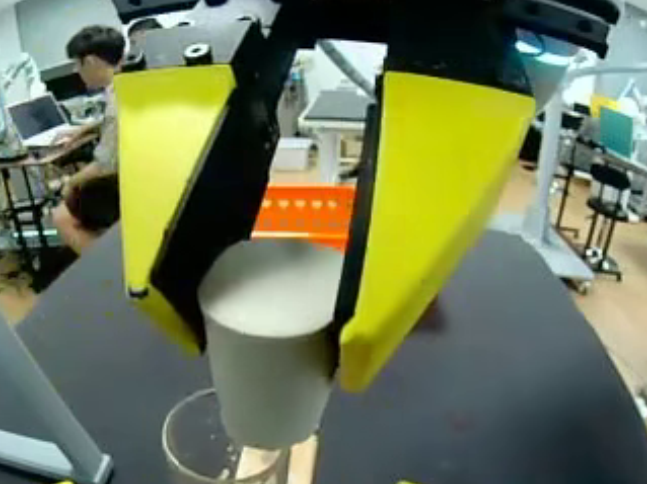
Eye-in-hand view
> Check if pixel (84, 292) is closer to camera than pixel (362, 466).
No
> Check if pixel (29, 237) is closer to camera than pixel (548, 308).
No
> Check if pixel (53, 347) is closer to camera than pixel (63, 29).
Yes
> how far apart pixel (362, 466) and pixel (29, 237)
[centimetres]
254.8 cm
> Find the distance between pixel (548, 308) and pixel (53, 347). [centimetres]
57.6 cm
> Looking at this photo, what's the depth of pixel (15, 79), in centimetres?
279.7 cm
